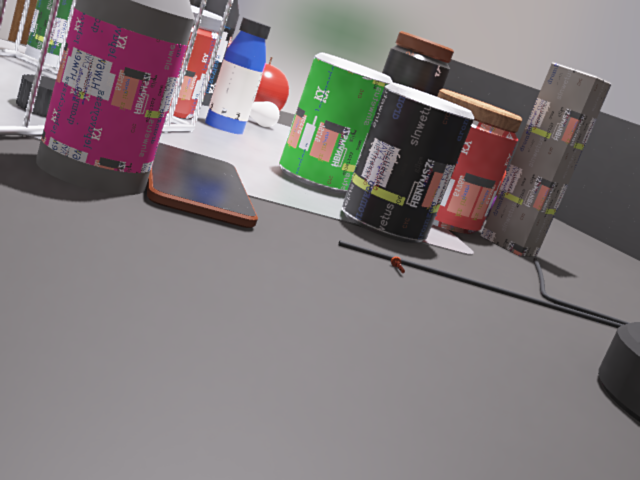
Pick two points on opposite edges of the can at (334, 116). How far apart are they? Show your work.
True size ≈ 11.1 cm
Opposite edges: (310, 185), (354, 64)
Size in the image = √((354 - 310)² + (185 - 64)²) = 129 px
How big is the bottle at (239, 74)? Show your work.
True size ≈ 11.3 cm
Opposite edges: (223, 130), (256, 22)
Size in the image = √((256 - 223)² + (130 - 22)²) = 113 px
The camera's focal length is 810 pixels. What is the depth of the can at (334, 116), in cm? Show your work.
Depth = focal length × true size / size in the image = 810 × 11.1 / 129 = 69.7 cm
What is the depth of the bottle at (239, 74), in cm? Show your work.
Depth = focal length × true size / size in the image = 810 × 11.3 / 113 = 81.0 cm
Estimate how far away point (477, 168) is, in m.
0.716
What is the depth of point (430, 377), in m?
0.387
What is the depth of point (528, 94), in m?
1.159
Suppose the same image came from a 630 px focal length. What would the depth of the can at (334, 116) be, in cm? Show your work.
Depth = focal length × true size / size in the image = 630 × 11.1 / 129 = 54.2 cm
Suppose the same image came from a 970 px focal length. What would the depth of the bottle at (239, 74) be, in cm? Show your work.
Depth = focal length × true size / size in the image = 970 × 11.3 / 113 = 97.0 cm
